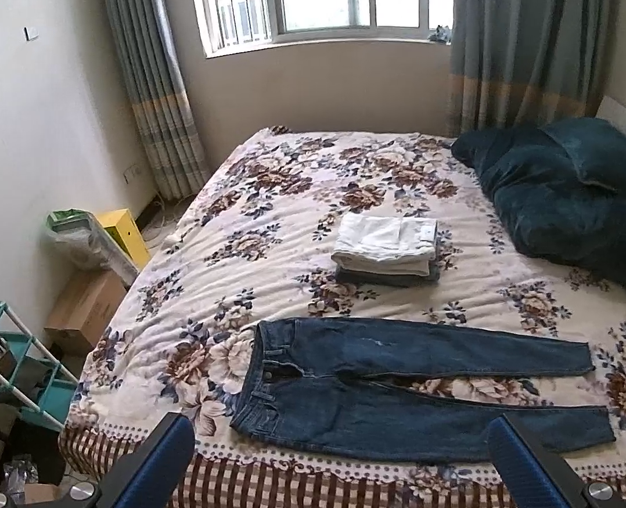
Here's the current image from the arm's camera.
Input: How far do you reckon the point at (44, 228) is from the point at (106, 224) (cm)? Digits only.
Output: 35.2
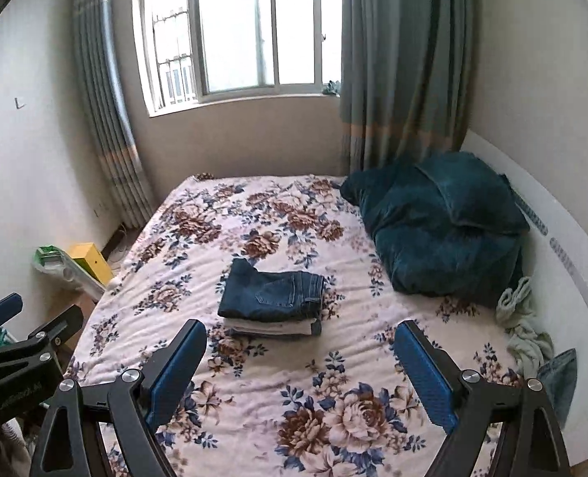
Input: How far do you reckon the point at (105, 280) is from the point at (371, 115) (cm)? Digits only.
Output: 207.1
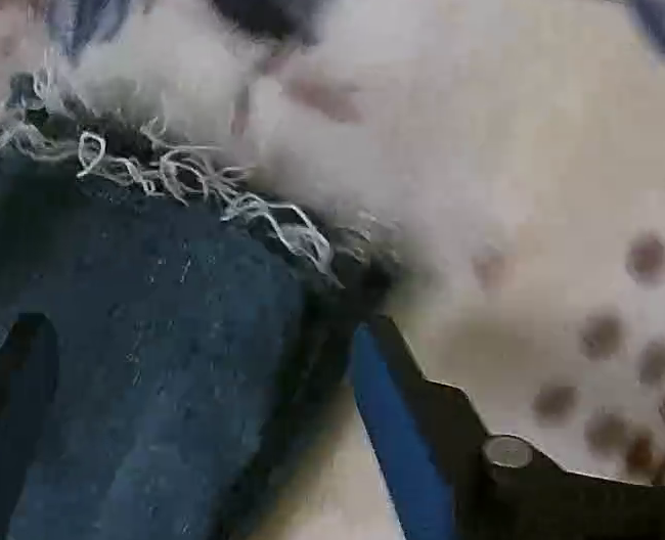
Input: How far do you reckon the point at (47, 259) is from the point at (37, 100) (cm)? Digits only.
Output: 4.0
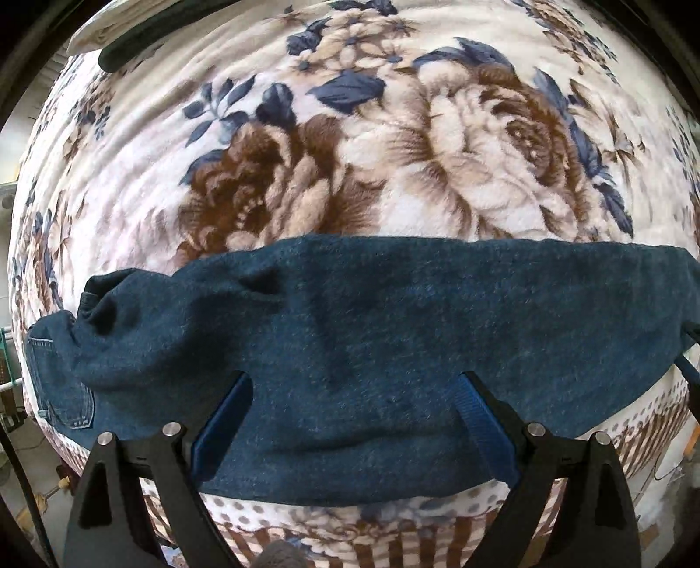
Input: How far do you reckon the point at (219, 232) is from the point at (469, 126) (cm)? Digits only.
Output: 17.4
